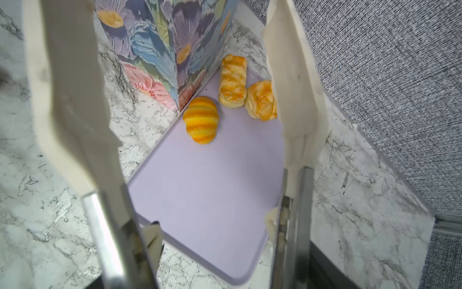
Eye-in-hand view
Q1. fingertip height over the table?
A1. approximately 8.8 in

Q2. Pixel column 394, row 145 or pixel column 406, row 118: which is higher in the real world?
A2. pixel column 406, row 118

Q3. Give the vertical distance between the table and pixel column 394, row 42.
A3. approximately 5.8 in

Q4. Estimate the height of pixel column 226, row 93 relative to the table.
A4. approximately 1.6 in

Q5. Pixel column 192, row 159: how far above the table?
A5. approximately 0.0 in

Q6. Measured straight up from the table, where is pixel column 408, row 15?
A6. approximately 7.3 in

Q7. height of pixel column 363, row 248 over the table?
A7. approximately 0.0 in

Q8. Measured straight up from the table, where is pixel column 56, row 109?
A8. approximately 10.7 in

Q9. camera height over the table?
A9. approximately 12.8 in

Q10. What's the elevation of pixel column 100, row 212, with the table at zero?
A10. approximately 10.4 in

